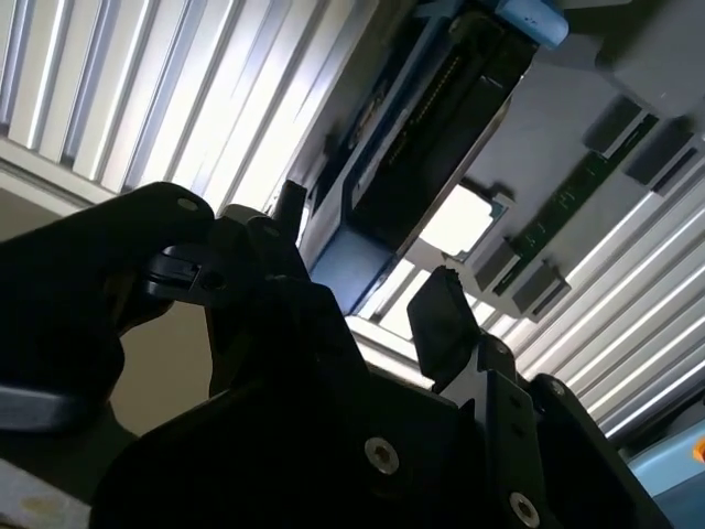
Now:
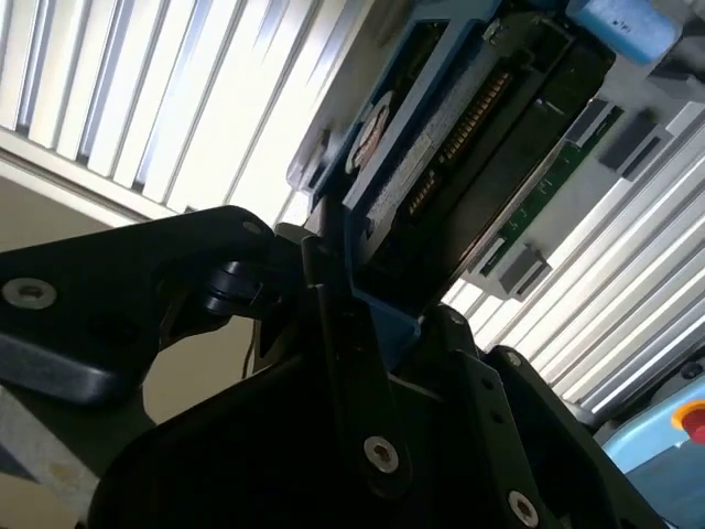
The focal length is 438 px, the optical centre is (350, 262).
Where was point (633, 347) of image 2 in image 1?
[655, 371]
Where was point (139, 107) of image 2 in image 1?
[127, 109]
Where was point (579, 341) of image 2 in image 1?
[597, 363]
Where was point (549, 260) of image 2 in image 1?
[568, 279]
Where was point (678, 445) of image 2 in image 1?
[698, 476]
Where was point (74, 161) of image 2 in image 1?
[58, 163]
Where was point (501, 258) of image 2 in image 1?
[517, 276]
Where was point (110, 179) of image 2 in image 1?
[97, 183]
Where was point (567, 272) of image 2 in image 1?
[587, 292]
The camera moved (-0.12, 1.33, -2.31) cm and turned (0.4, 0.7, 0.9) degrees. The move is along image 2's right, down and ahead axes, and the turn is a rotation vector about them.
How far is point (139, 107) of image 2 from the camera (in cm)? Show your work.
Match in image 1: (127, 109)
Lens distortion: small
Corrected for the turn = (127, 109) rotated by (-0.4, -0.7, -0.9) degrees = (118, 115)
Shift in x = 118 − 139 = -21 px
Pixels from centre = 118 − 350 = -232 px
Depth = (focal length × move right − pixels from centre × move ahead) / shift = (438 × (-0.12) − (-232) × (-2.31)) / (-21) = (-52.56 − 535.92) / (-21) = -588.48 / (-21) = 28.0 cm
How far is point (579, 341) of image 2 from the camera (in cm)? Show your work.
Match in image 1: (597, 363)
Lens distortion: small
Corrected for the turn = (597, 363) rotated by (-0.4, -0.7, -0.9) degrees = (592, 362)
Shift in y = 362 − 341 = 21 px
Pixels from centre = 362 − 262 = 100 px
Depth = (focal length × move down − pixels from centre × move ahead) / shift = (438 × 1.33 − 100 × (-2.31)) / 21 = (582.54 − (-231)) / 21 = 813.54 / 21 = 38.7 cm
